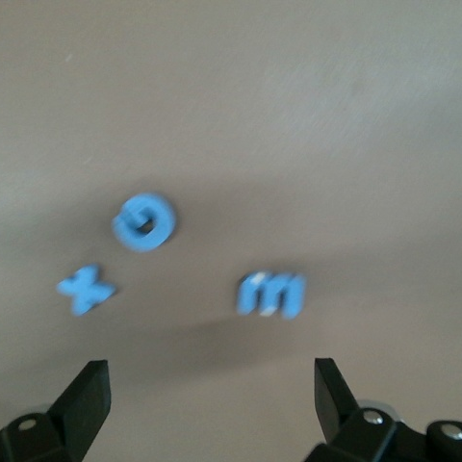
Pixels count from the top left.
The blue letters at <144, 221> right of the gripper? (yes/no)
No

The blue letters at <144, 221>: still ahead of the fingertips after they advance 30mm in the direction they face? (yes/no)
Yes

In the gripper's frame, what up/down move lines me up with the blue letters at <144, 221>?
59mm up

